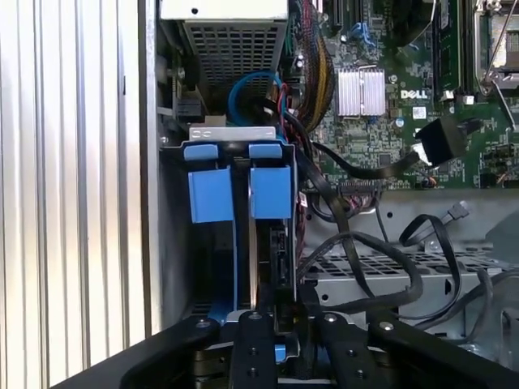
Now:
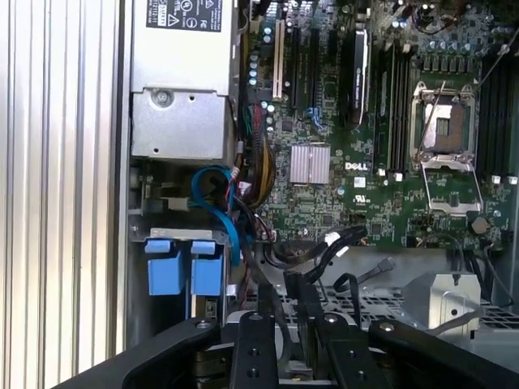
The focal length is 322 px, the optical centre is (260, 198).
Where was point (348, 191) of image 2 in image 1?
[407, 124]
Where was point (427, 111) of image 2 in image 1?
[494, 23]
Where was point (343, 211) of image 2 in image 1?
[403, 149]
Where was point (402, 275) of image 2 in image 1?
[477, 224]
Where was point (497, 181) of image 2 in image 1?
out of view
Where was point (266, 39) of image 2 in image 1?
out of view
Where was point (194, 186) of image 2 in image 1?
[231, 105]
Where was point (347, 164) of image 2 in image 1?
[403, 92]
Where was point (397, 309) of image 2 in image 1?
[485, 259]
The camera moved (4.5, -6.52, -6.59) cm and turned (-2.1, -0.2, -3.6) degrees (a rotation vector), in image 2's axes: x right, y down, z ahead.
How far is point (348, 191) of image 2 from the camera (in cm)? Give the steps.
In image 1: (407, 124)
Lens distortion: small
Corrected for the turn = (407, 124) rotated by (2.1, 0.2, 3.6) degrees = (414, 121)
Shift in y = 121 − 191 = -70 px
Pixels from centre = 121 − 198 = -77 px
Depth = (focal length × move down − pixels from centre × move ahead) / shift = (322 × (-6.52) − (-77) × (-6.59)) / (-70) = (-2099.44 − 507.43) / (-70) = -2606.87 / (-70) = 37.2 cm
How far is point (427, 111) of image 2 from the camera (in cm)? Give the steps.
In image 1: (494, 23)
Lens distortion: small
Corrected for the turn = (494, 23) rotated by (2.1, 0.2, 3.6) degrees = (512, 22)
Shift in y = 22 − 111 = -89 px
Pixels from centre = 22 − 198 = -176 px
Depth = (focal length × move down − pixels from centre × move ahead) / shift = (322 × (-6.52) − (-176) × (-6.59)) / (-89) = (-2099.44 − 1159.84) / (-89) = -3259.28 / (-89) = 36.6 cm
